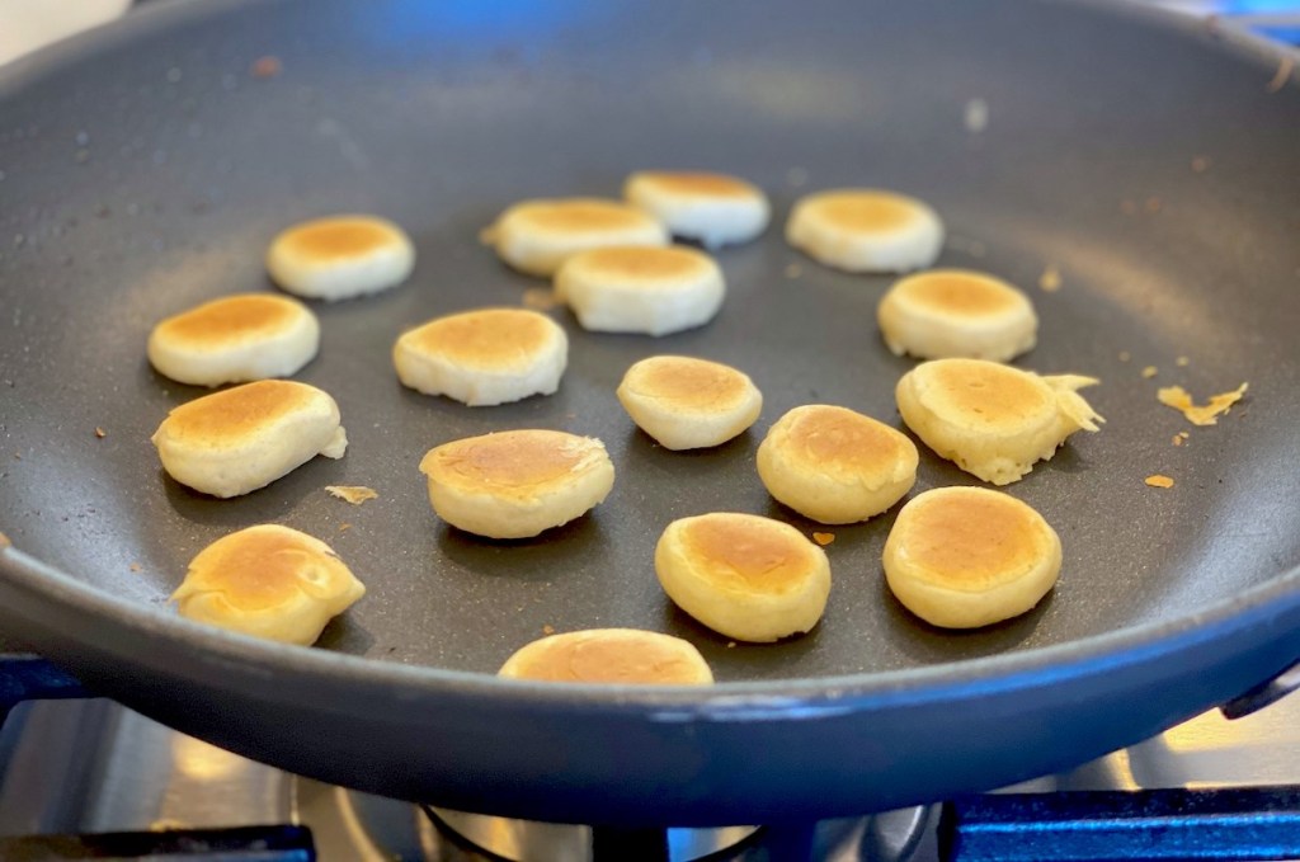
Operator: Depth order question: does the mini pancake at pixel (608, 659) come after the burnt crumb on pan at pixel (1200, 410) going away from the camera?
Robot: No.
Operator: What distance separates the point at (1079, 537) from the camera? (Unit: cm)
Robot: Looks like 43 cm.
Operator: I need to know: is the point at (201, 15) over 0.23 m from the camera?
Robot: Yes.
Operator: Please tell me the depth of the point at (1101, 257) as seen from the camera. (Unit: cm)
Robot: Its depth is about 53 cm.
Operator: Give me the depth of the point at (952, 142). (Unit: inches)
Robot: It's about 22 in away.
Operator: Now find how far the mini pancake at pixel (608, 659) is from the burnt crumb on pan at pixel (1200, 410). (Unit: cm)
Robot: About 18 cm.
